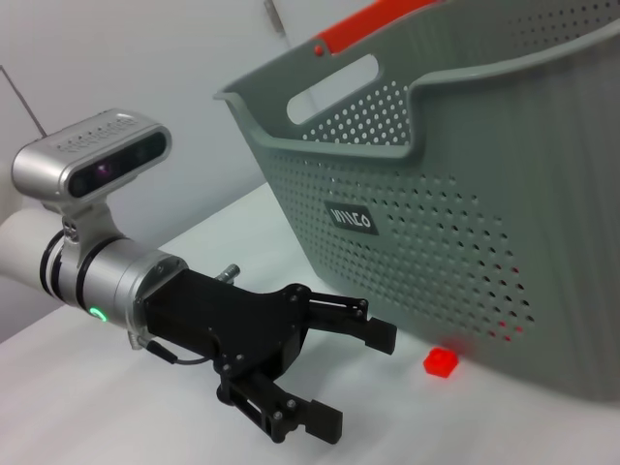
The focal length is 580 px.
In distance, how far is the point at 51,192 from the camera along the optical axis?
338mm

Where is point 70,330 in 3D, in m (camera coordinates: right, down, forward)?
(-0.288, 0.111, 0.694)

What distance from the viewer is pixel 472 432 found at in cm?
33.6

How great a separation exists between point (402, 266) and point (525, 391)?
10.1 centimetres

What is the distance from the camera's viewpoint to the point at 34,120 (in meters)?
0.776

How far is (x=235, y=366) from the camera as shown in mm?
319

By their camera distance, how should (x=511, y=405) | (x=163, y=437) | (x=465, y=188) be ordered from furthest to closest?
1. (x=163, y=437)
2. (x=511, y=405)
3. (x=465, y=188)

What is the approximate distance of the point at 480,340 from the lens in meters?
0.354

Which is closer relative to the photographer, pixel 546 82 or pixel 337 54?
pixel 546 82

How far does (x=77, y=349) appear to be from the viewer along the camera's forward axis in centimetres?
64.3

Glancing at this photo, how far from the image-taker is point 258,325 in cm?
34.4

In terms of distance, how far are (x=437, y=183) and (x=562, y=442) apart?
0.491 feet

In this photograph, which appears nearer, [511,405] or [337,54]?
[511,405]

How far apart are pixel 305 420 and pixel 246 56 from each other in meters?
0.665

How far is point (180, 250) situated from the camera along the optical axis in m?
0.775

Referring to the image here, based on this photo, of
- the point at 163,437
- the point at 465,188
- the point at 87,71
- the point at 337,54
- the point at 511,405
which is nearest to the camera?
the point at 465,188

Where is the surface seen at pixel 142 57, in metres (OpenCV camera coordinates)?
(-0.235, -0.242, 0.805)

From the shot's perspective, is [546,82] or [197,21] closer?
[546,82]

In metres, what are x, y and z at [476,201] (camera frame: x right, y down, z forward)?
(0.077, -0.016, 0.284)

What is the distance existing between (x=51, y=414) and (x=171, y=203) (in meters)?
0.395

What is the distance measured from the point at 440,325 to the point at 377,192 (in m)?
0.101

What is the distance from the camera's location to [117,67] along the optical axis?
2.612ft

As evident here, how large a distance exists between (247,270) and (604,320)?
415mm
